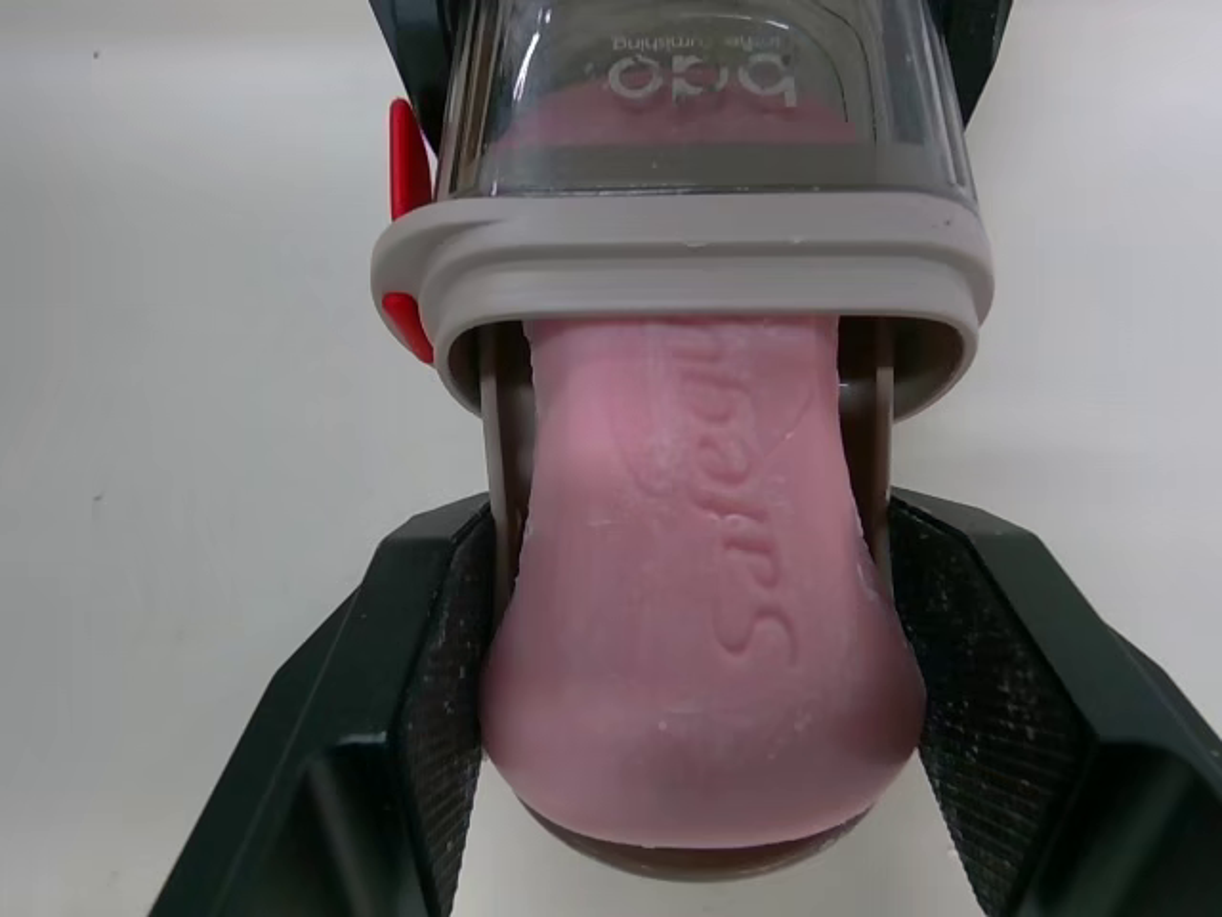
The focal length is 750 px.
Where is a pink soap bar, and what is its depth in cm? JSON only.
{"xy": [701, 679], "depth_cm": 7.1}
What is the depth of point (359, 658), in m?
0.065
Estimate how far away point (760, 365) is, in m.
0.078
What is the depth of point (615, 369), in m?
0.078
